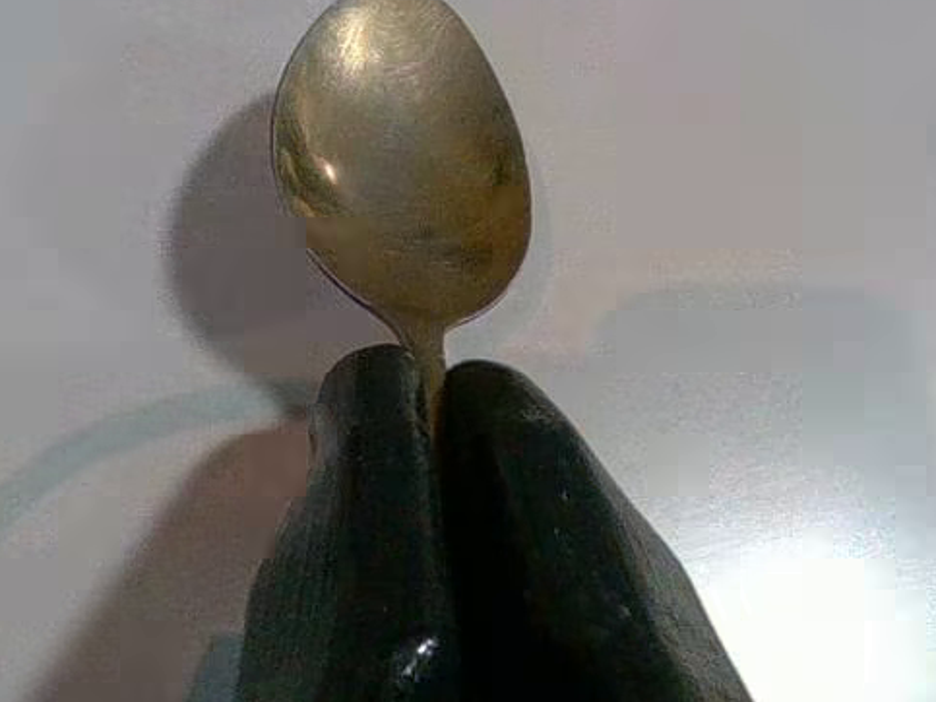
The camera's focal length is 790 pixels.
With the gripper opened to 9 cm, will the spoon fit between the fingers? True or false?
true

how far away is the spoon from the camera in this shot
12.0 cm

